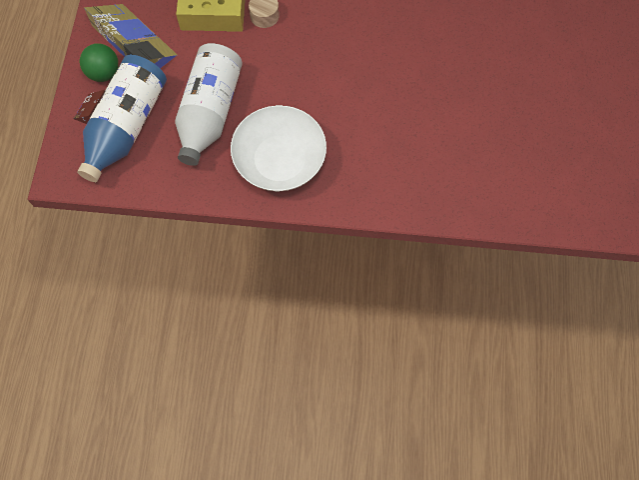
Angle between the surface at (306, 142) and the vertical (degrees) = 53
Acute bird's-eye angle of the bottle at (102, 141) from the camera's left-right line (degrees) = 69
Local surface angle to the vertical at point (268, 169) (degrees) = 90
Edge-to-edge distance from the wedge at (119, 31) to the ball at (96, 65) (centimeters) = 1.3
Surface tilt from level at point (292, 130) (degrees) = 38
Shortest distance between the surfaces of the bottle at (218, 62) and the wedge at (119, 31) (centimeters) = 5.2
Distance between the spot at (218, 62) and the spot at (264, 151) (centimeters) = 14.4
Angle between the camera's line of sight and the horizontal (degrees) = 69
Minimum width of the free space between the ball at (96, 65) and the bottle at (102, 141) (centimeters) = 1.1
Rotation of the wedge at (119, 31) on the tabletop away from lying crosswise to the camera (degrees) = 46
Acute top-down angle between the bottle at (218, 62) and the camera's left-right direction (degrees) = 78
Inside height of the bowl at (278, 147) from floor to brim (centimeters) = 3.4
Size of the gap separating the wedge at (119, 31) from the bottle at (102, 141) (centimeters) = 0.6
